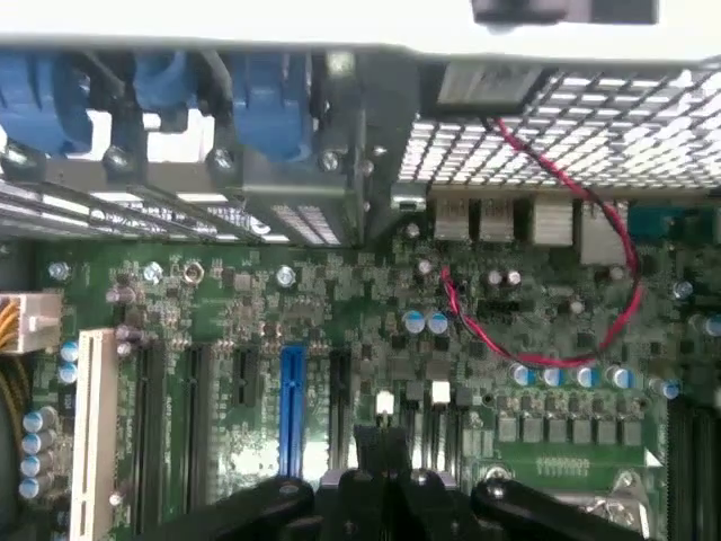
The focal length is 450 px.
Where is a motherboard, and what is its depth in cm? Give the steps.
Pixel: (256, 352)
Edge pixels: (34, 381), (693, 379)
Span in pixels = √((693 - 34)² + (381 - 379)²) = 659 px
True span ≈ 28.1 cm
Depth = focal length · true span / span in pixels = 450 · 28.1 / 659 = 19.2 cm
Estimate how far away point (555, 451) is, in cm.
18.7
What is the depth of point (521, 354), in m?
0.189
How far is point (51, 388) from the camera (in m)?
0.192
